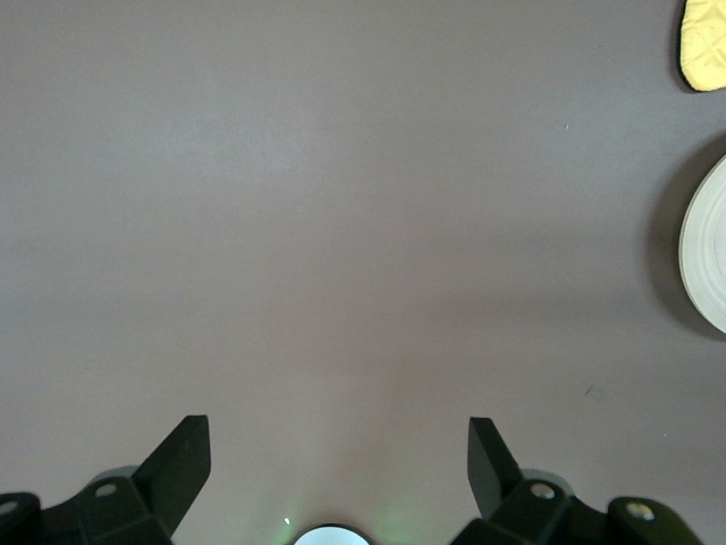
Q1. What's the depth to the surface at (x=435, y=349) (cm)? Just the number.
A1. 64.4

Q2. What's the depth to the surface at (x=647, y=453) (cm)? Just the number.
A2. 66.4

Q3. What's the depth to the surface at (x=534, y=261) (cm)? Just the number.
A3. 61.1

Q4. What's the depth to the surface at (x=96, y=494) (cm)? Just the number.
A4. 10.3

